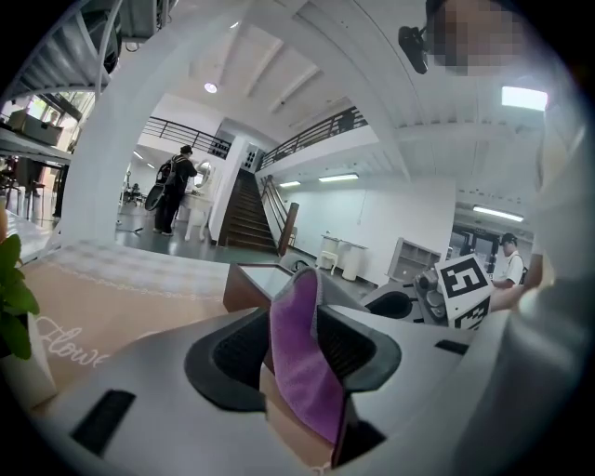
**Question:** Tell me the distance from the viewpoint to point [233, 231]. (Unit: meters)
**Answer:** 2.92 m.

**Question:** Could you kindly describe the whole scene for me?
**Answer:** This is a fisheye view of a large, bright indoor space with white walls, ceiling lights and an upper level with railings. In the foreground, a gripper with dark pads is at a purple item above a table with a patterned cloth, and green leaves show at the left edge. Further back, a person in dark clothes stands near some stairs, and another person in a light top and dark cap is on the right.

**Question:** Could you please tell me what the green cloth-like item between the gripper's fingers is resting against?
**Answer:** The cloth-like item between the gripper's fingers is actually purple, not green.

**Question:** From where this photo was taken, how far away is the point at [244, 214]? (Unit: meters)
**Answer:** About 3.63 m.

**Question:** I'm wondering how far point [195, 236] is from the point at [244, 214]. (Unit: meters)
**Answer:** Just about 1.47 m.

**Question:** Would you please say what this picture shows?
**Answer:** It shows a wide-angle view from a gripper with a soft purple item between its fingers, inside a bright white room with people in the background.

